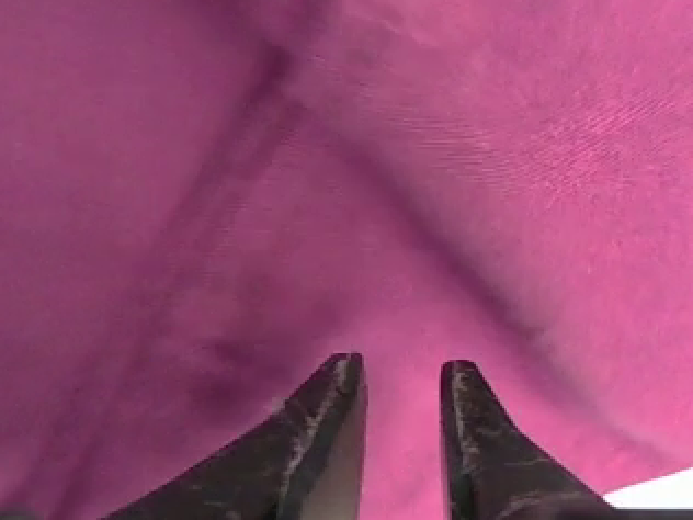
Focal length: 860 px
Input: What's the depth of the spot at pixel <566, 16> in this frame in centimeters? Digits only.
Output: 15.0
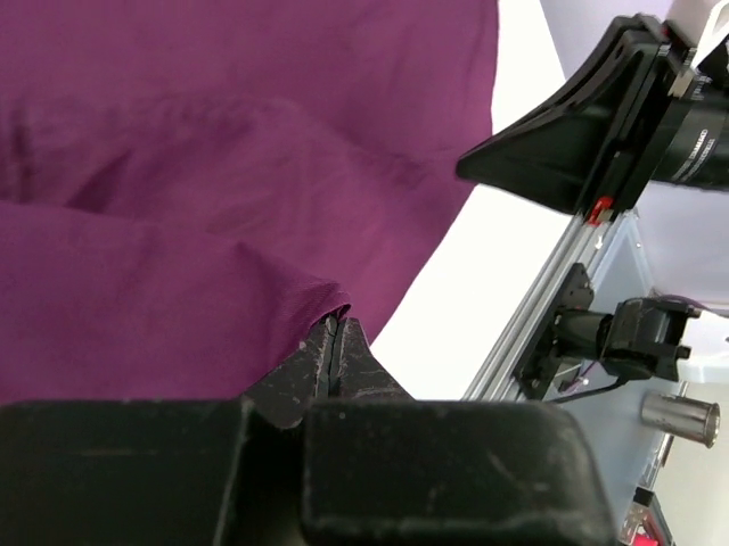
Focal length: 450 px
Input: What's the depth of the spot at pixel <556, 172> in this frame in centimeters? Digits only.
Output: 26.5
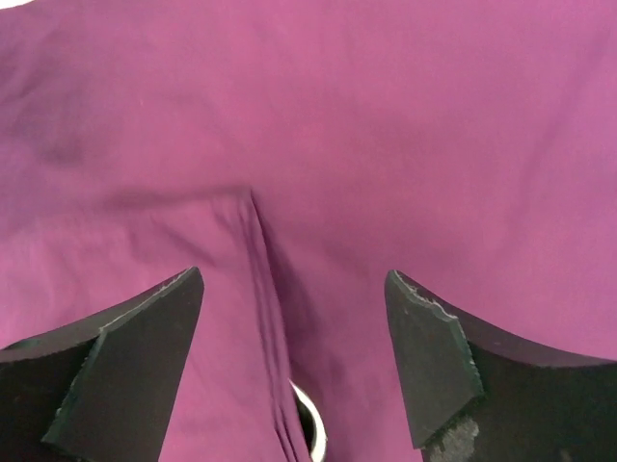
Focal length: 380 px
Input: What's the depth of the spot at pixel <145, 88> in this frame in centimeters? Digits only.
Output: 30.6
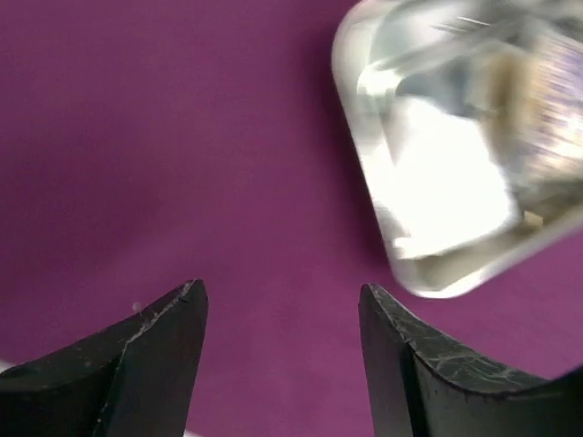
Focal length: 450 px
Input: What's the depth of the spot at pixel <302, 49> in this frame in centimeters? Digits only.
Output: 24.0
